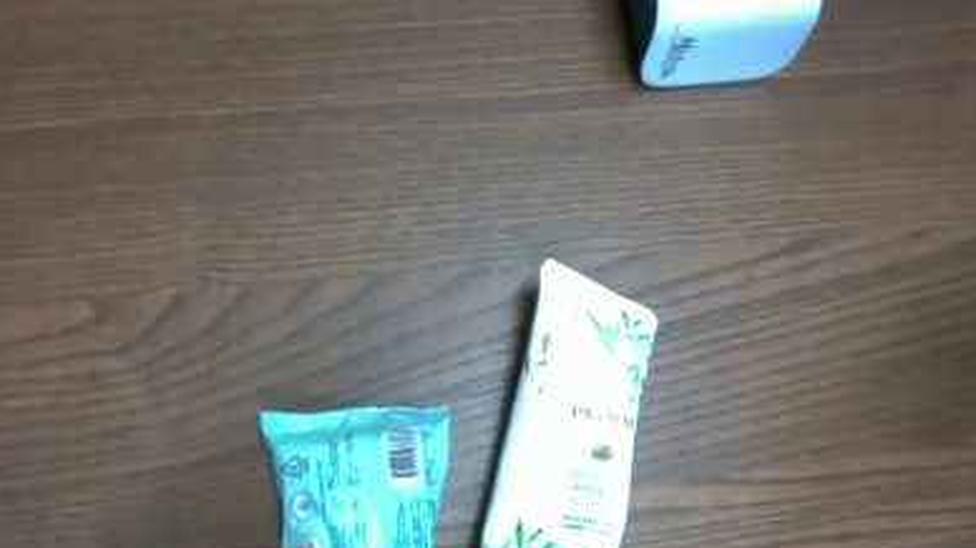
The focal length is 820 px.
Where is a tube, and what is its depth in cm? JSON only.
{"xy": [557, 504], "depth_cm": 36.2}
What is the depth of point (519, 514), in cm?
36.0
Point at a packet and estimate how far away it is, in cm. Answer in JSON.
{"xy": [363, 456], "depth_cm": 36.8}
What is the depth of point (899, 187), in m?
0.46
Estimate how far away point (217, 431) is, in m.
0.38
